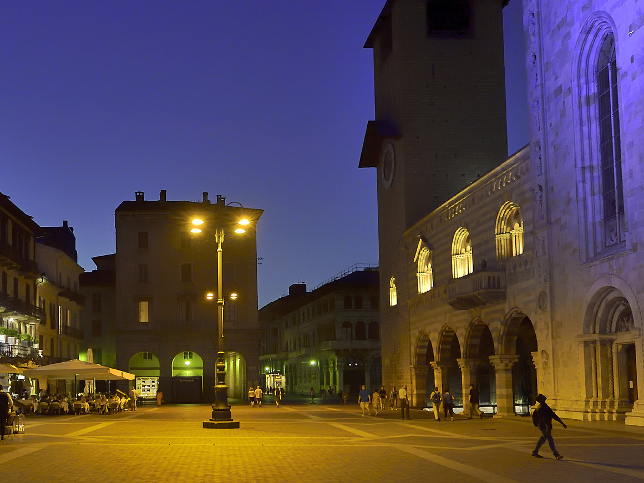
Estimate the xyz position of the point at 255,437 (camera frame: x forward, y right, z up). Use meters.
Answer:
(24.04, -1.69, -4.98)

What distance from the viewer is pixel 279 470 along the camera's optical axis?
15.7 meters

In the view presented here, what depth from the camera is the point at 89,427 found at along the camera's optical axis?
99.2 feet

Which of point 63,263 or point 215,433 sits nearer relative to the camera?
point 215,433

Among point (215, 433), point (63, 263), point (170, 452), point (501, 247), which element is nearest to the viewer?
point (170, 452)

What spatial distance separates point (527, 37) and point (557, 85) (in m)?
3.41

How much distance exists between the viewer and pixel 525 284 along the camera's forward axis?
34.9 meters

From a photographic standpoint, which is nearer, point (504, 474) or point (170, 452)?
point (504, 474)

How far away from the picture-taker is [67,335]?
64.5 m

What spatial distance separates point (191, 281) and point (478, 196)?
30092 mm

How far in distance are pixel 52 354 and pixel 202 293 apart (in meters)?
10.9

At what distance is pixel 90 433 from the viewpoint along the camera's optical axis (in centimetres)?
2663

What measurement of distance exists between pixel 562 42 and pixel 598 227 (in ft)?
22.1

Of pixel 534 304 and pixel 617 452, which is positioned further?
pixel 534 304

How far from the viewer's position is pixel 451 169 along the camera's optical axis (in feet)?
165

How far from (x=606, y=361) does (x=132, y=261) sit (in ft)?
135

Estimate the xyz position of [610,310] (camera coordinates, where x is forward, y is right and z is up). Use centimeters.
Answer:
(3000, 882, -213)

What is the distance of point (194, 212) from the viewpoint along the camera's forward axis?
6548 centimetres

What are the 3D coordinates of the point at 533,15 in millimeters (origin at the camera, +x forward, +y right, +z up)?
(35003, 7590, 8150)

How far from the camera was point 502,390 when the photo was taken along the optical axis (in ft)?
123

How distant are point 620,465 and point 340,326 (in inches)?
2458

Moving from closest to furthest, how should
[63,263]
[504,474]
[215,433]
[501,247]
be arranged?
[504,474], [215,433], [501,247], [63,263]

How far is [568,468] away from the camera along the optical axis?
16041 mm
